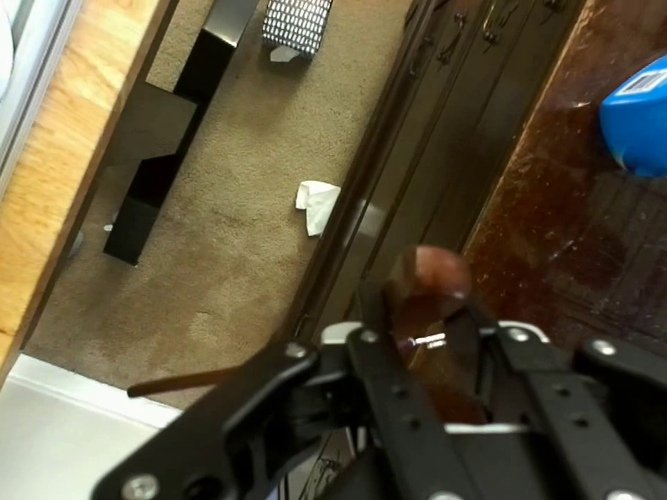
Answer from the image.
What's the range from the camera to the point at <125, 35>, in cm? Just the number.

42.0

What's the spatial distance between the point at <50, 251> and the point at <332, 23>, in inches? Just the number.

35.4

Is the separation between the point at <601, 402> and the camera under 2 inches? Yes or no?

No.

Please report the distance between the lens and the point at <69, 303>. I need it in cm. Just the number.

122.6

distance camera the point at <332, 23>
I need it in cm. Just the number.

114.9

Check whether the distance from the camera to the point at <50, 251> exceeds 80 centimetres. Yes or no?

No.

